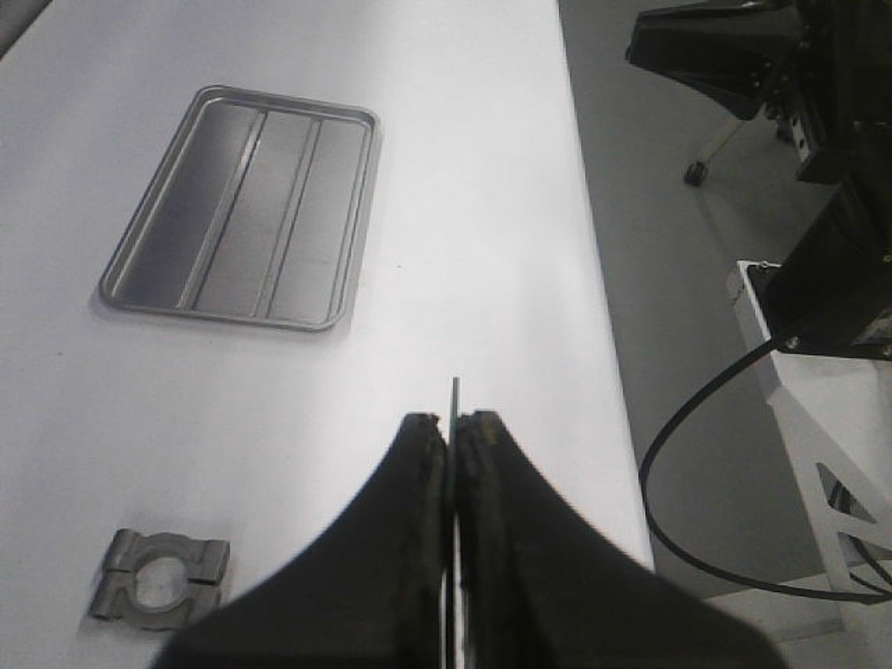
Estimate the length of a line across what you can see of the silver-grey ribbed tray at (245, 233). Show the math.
Actual size ≈ 14.9 cm
Opposite edges: (146, 193), (362, 227)
Apparent size = √((362 - 146)² + (227 - 193)²) = 219 px
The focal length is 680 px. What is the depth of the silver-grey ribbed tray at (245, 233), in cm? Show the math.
Distance = focal length × actual size / apparent size = 680 × 14.9 / 219 = 46.3 cm
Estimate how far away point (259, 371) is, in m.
0.40
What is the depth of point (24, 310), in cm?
40.6
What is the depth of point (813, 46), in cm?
31.9
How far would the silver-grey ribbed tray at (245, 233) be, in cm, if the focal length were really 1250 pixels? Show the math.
Distance = focal length × actual size / apparent size = 1250 × 14.9 / 219 = 85.0 cm
